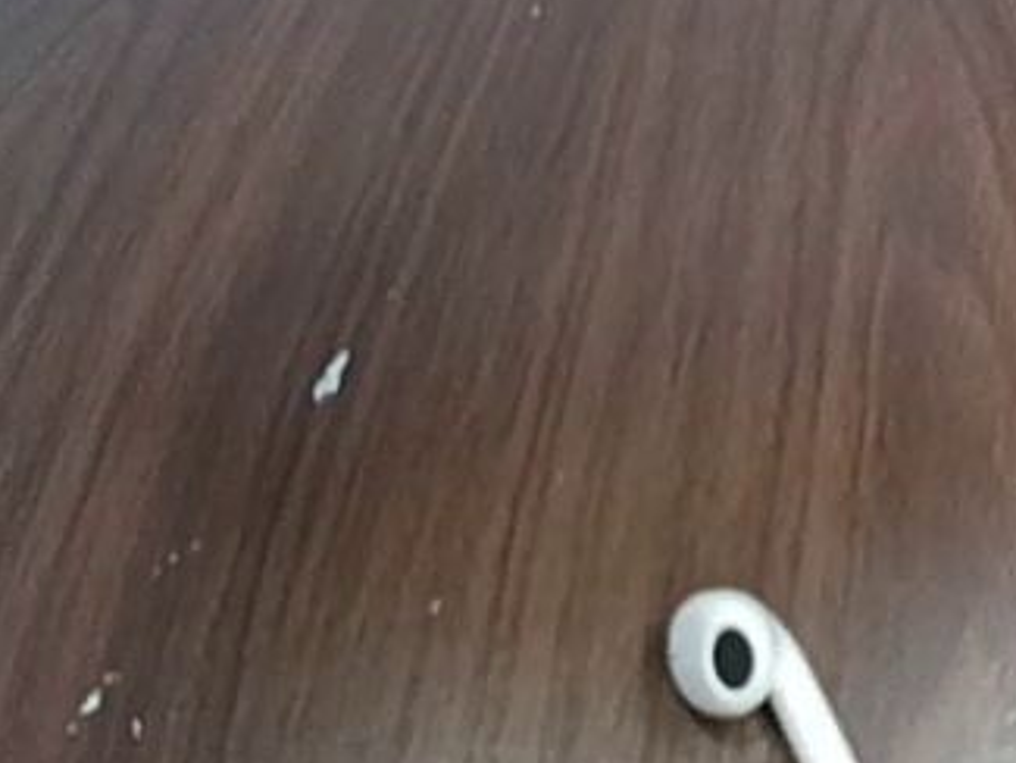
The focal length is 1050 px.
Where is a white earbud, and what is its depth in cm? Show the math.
Pixel: (739, 661)
Opposite edges: (676, 615), (851, 752)
Size in pixels = sqrt((851 - 676)^2 + (752 - 615)^2) = 222 px
Physical size: about 2.8 cm
Distance from the camera = focal length * physical size / size in pixels = 1050 * 2.8 / 222 = 13.2 cm
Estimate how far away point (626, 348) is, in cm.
16.1
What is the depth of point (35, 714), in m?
0.13
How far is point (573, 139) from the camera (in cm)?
18.5
